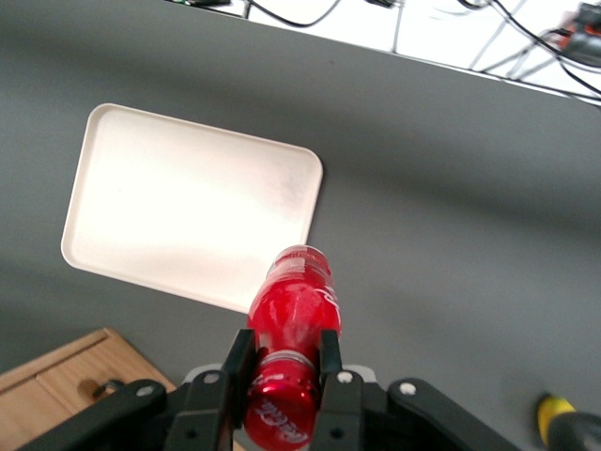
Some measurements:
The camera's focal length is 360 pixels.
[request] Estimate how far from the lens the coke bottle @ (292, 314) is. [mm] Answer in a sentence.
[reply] The depth at the coke bottle @ (292, 314) is 162 mm.
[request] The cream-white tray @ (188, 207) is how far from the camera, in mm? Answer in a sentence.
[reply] The cream-white tray @ (188, 207) is at a depth of 573 mm.
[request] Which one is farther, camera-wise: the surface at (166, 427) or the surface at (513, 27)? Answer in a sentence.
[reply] Of the pair the surface at (166, 427) and the surface at (513, 27), the one farther out is the surface at (513, 27).
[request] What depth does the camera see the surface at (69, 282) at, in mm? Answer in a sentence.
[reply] The range from the camera to the surface at (69, 282) is 587 mm.
